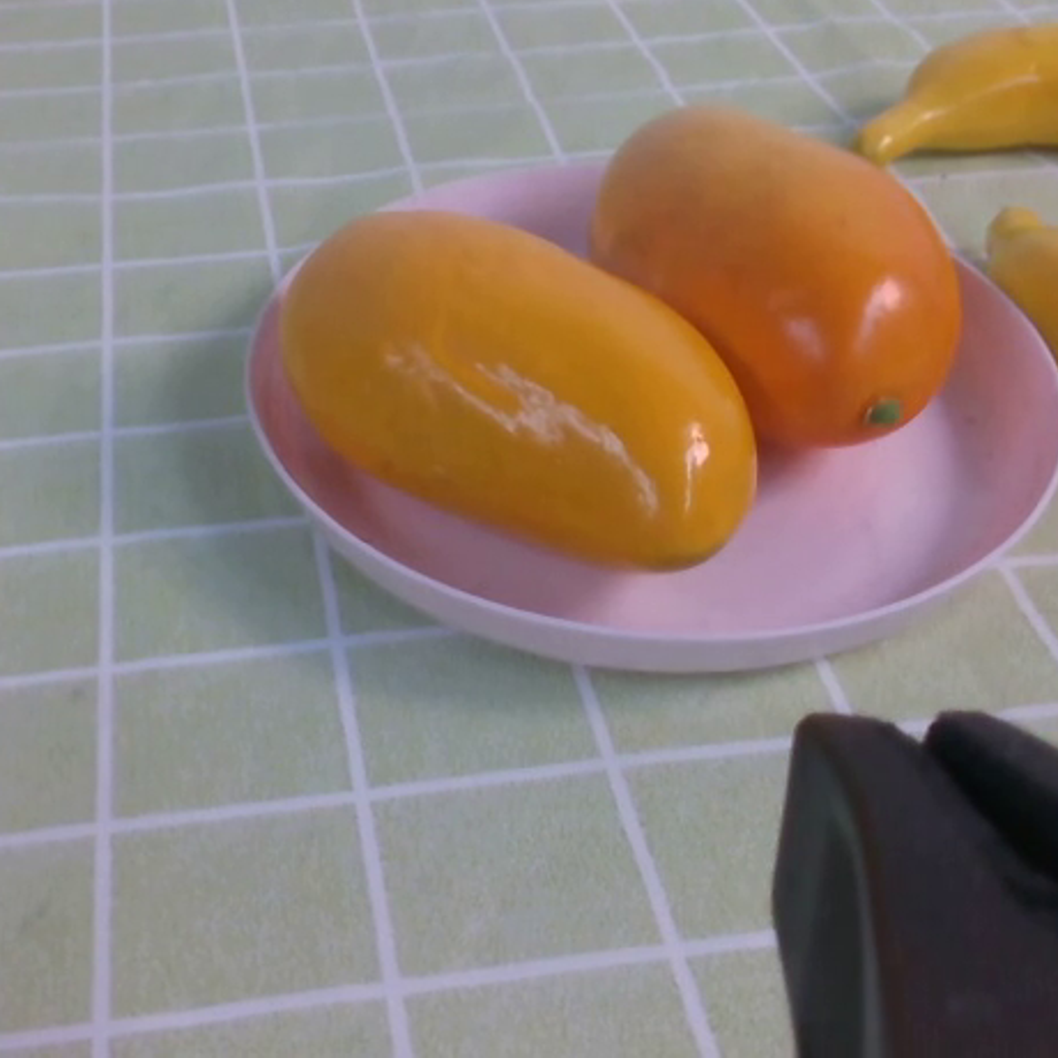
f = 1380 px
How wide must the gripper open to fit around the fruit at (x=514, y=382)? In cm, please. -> 6.0
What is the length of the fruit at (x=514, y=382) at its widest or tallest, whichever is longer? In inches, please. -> 4.2
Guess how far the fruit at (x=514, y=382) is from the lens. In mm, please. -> 267
